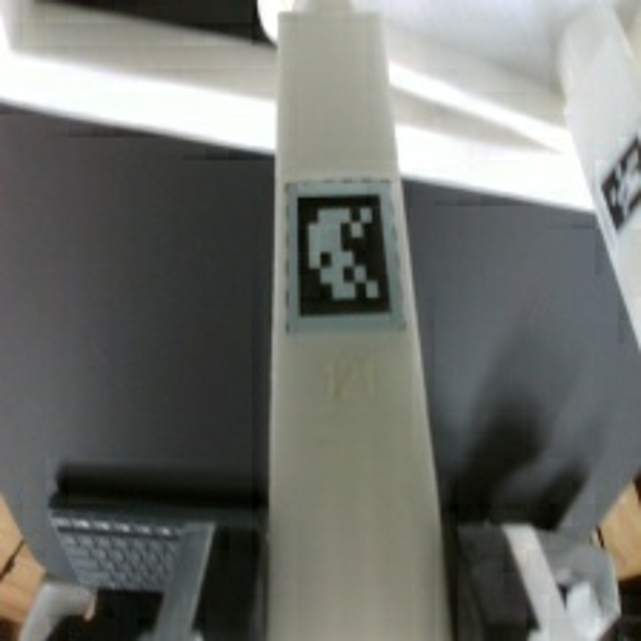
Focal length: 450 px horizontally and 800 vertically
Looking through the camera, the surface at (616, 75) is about 23.4 centimetres away.
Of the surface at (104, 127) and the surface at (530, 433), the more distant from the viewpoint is the surface at (530, 433).
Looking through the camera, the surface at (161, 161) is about 30.4 centimetres away.
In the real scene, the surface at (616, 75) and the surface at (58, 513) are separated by 54.7 centimetres, point to point.
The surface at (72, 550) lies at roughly 52.8 centimetres from the camera.
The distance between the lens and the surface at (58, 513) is 49.4 centimetres.
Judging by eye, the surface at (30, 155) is 30.1 centimetres from the camera.
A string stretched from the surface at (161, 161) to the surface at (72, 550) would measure 35.9 centimetres.
